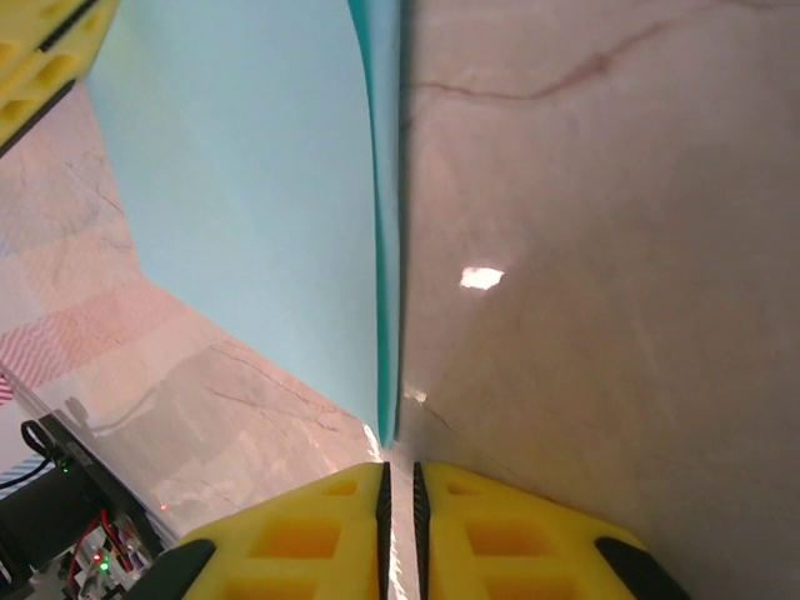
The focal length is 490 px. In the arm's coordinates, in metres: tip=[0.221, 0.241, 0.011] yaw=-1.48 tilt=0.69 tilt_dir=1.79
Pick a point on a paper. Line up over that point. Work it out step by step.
Paper: at (254, 165)
Going straight down, the gripper lands at: (416, 472)
Error right in the picture: about -0.034 m
Error up in the picture: about 0.054 m
Picture right, in the arm's axes = (cos(yaw), sin(yaw)) = (cos(-1.48), sin(-1.48)) = (0.091, -0.996)
Picture up, in the arm's axes = (-sin(yaw), cos(yaw)) = (0.996, 0.091)
Move = error right * picture right + error up * picture up = -0.034 * (0.091, -0.996) + 0.054 * (0.996, 0.091) = (0.051, 0.039) m
New position = tip + move = (0.221, 0.241) + (0.051, 0.039) = (0.272, 0.280) m
Distance to move = sqrt(0.051^2 + 0.039^2) = 0.064 m
Lined up before moving (within 0.02 m)? 0.064 >= 0.02, so no
